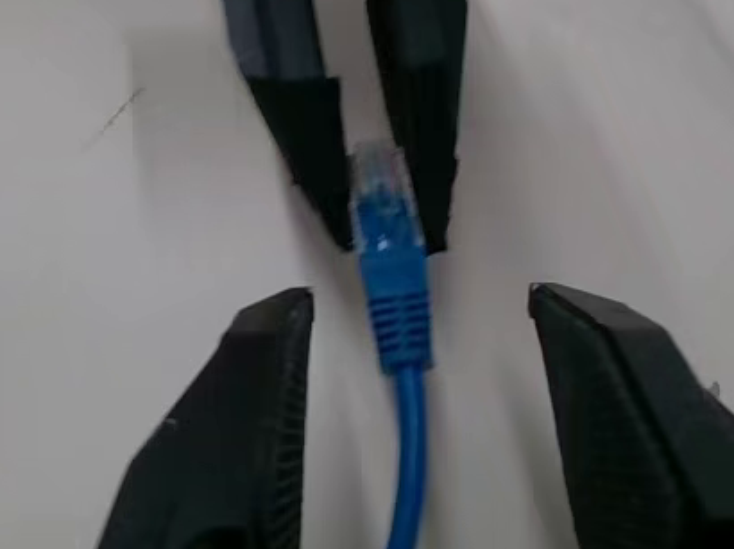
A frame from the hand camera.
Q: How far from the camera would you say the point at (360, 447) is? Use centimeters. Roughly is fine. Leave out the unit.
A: 14
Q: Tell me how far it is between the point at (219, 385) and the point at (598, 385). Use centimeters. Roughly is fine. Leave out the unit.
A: 4
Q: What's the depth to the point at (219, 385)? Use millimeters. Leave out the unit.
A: 74
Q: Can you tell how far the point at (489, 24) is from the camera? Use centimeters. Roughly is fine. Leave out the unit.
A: 20
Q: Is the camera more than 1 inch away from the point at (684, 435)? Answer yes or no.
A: yes
